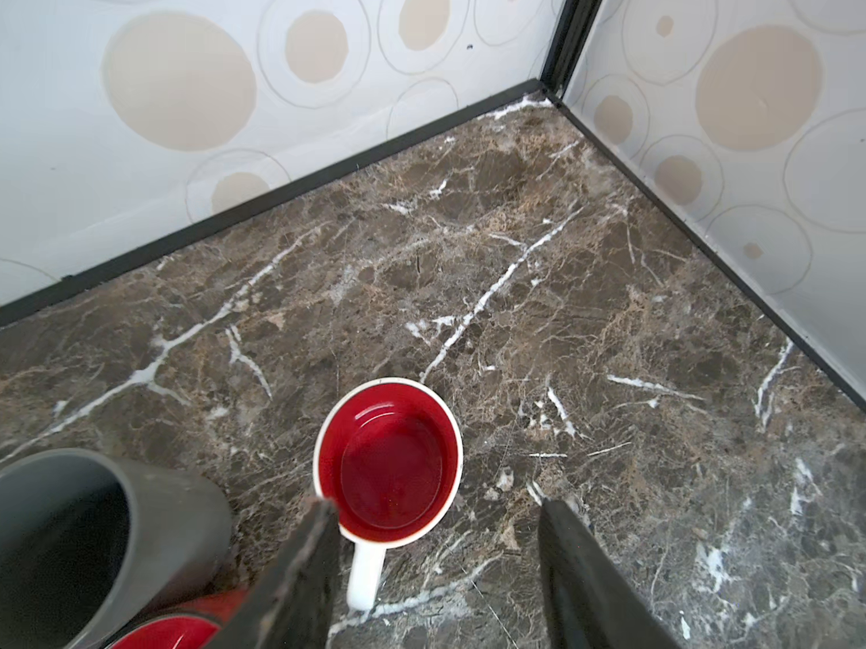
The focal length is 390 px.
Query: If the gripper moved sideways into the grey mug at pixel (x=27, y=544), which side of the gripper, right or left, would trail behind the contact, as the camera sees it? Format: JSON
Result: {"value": "right"}
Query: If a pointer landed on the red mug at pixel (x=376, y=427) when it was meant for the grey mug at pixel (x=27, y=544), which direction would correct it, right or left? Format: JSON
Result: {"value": "left"}
